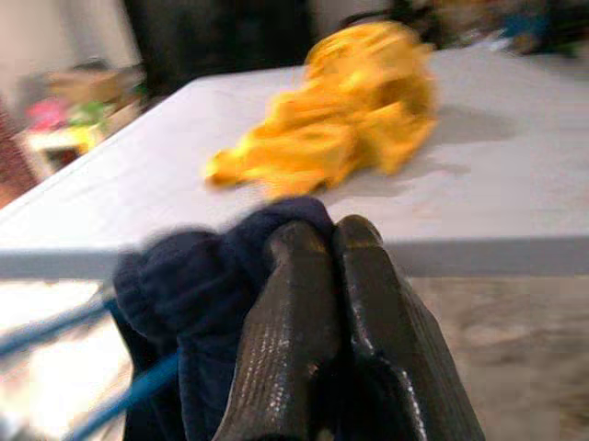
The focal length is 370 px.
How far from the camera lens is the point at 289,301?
0.202ft

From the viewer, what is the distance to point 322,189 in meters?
0.353

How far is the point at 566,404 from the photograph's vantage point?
833 millimetres

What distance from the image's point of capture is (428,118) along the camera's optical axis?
42.1 cm

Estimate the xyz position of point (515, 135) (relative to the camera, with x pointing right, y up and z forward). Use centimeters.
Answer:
(25.8, 9.4, 43.1)

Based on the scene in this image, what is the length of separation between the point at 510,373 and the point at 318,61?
0.866 m

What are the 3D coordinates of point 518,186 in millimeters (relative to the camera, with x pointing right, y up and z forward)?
(204, 28, 337)

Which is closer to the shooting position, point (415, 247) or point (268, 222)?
point (268, 222)

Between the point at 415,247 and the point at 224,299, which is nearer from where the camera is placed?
the point at 224,299

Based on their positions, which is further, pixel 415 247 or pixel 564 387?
pixel 564 387

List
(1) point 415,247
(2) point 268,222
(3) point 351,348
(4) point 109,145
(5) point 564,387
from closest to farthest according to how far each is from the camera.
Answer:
(3) point 351,348
(2) point 268,222
(1) point 415,247
(4) point 109,145
(5) point 564,387

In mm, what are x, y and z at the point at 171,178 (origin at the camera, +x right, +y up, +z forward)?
(-137, 43, 422)

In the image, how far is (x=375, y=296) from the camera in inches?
2.50

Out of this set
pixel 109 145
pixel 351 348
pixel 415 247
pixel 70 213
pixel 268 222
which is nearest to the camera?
pixel 351 348

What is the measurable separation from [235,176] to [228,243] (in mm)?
285

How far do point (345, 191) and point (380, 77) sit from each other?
0.153m

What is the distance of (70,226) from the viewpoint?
35.4cm

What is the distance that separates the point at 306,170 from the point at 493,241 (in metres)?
0.164

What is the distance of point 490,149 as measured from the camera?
0.407 meters

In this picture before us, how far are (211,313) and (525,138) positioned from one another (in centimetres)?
44.0

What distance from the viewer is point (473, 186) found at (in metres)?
0.343

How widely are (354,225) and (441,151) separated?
364 mm

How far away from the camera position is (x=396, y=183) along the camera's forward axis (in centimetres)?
36.0
